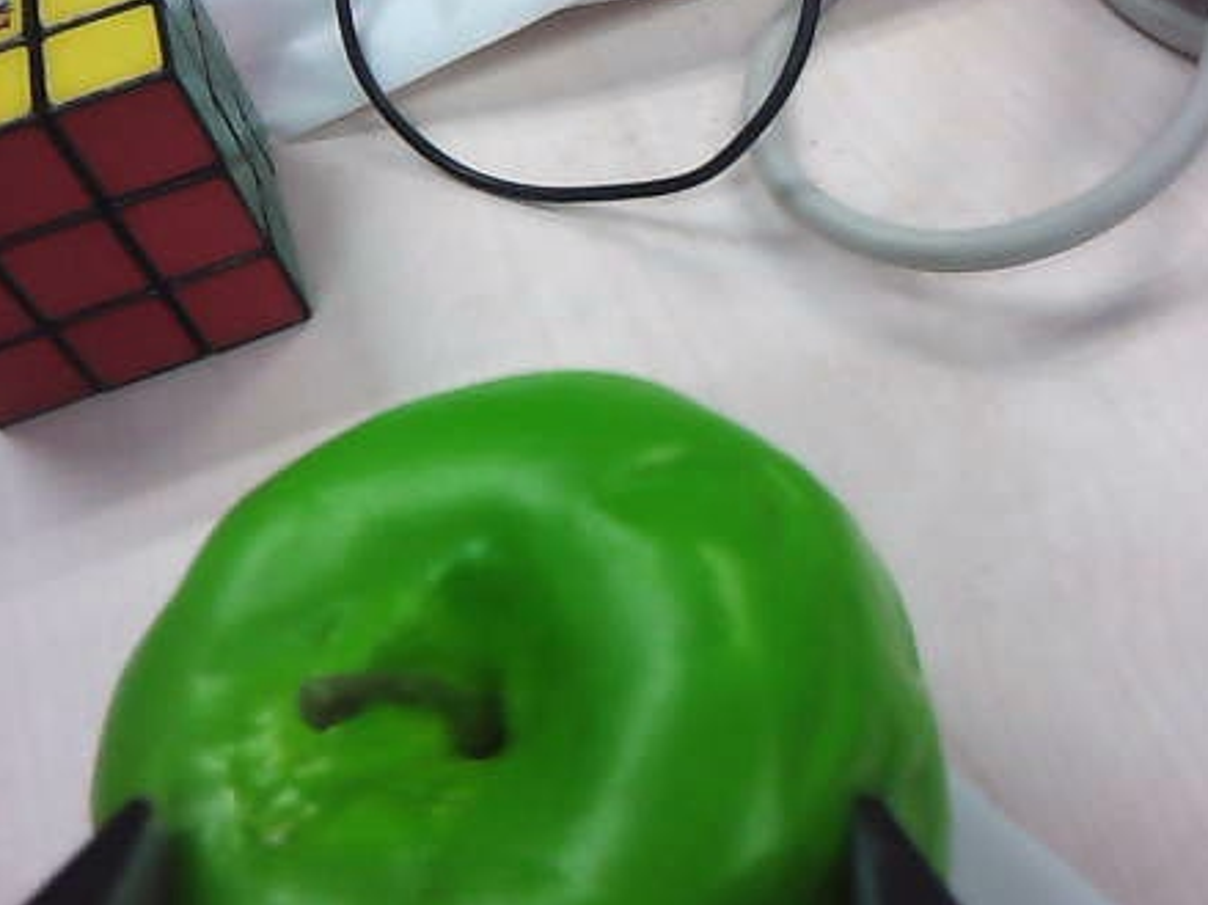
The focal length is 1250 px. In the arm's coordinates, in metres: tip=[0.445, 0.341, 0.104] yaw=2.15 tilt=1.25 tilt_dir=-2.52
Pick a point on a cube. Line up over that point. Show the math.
Cube: at (31, 160)
Spot straight below the gripper: (507, 821)
Gap right in the image ≈ -0.082 m
Gap up in the image ≈ 0.101 m
Image right, in the arm's axes = (cos(yaw), sin(yaw)) = (cos(2.15), sin(2.15)) = (-0.547, 0.837)
Image up, in the arm's axes = (-sin(yaw), cos(yaw)) = (-0.837, -0.547)
Move = gap right × image right + gap up × image up = -0.082 × (-0.547, 0.837) + 0.101 × (-0.837, -0.547) = (-0.040, -0.124) m
New position = tip + move = (0.445, 0.341) + (-0.040, -0.124) = (0.405, 0.217) m
Distance to move = √((-0.040)² + (-0.124)²) = 0.130 m
Lined up before the move (within 0.02 m)? 0.130 ≥ 0.02, so no
